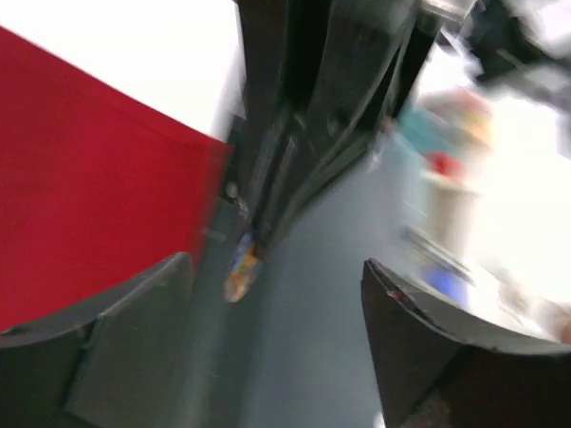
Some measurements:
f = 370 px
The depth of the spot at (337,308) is 65.1 cm.
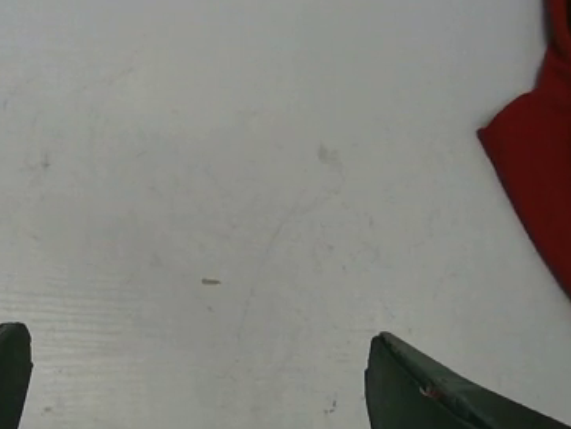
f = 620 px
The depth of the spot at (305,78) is 46.1 cm.
